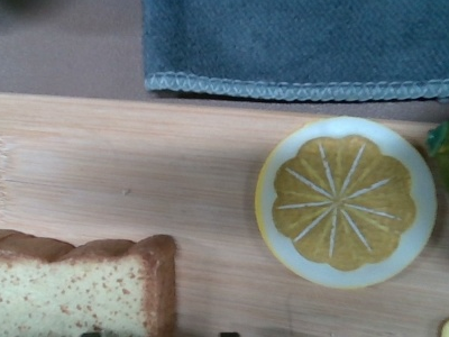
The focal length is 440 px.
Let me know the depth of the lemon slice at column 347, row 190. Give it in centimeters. about 14.6 centimeters
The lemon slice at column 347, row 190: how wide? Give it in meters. about 0.059 meters
